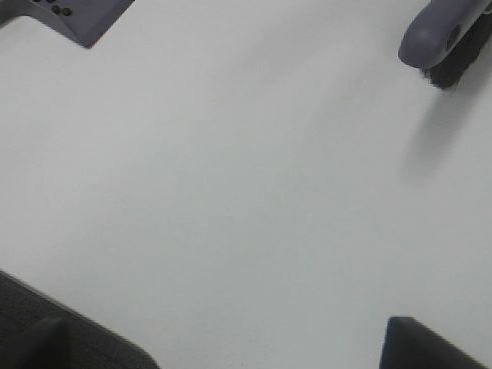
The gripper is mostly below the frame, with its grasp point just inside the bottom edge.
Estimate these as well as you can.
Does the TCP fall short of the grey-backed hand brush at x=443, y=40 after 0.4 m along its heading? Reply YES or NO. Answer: NO.
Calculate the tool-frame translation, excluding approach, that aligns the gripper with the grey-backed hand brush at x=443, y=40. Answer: Right 0.136 m; up 0.066 m.
